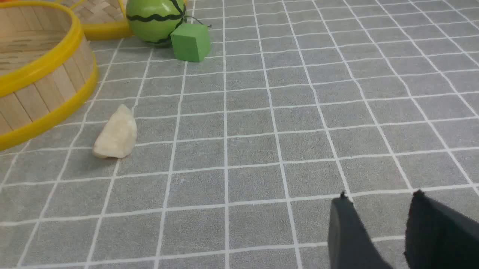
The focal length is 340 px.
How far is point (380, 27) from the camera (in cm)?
47.3
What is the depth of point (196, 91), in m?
0.385
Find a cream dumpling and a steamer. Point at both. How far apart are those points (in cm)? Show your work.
Cream dumpling: at (114, 135), depth ≈ 30.7 cm
Steamer: at (45, 79), depth ≈ 32.9 cm
Gap across the image ≈ 9.2 cm
Depth gap = 32.9 − 30.7 = 2.2 cm
Straight-line distance = √(gap across the image² + depth gap²) = √(9.2² + 2.2²) = 9.5 cm
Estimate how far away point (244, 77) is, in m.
0.403
